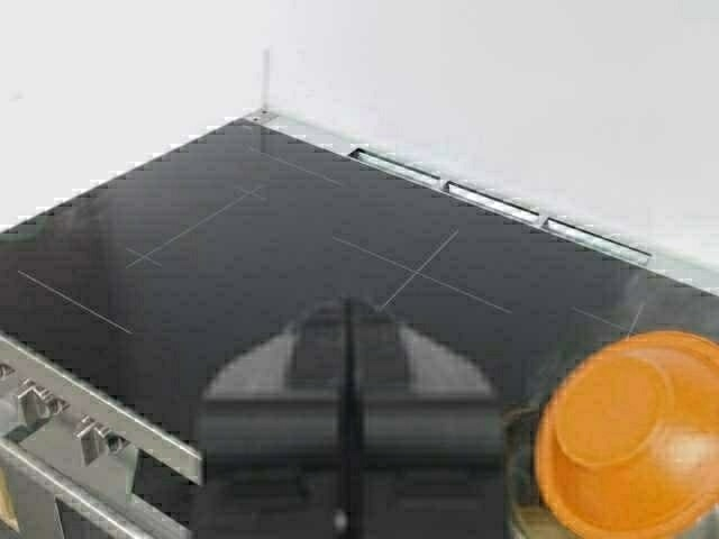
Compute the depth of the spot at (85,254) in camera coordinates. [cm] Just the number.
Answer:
73.2
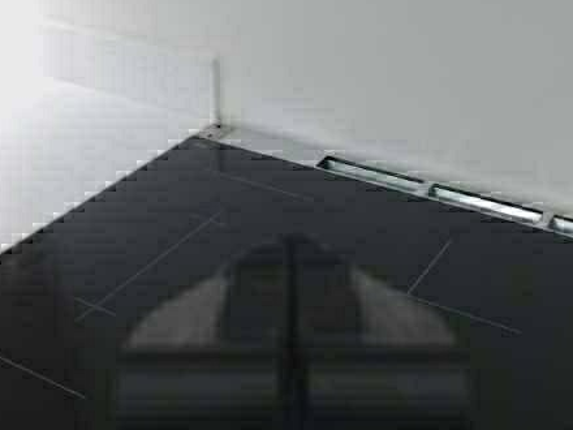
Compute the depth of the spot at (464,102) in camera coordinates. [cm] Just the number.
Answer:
87.9
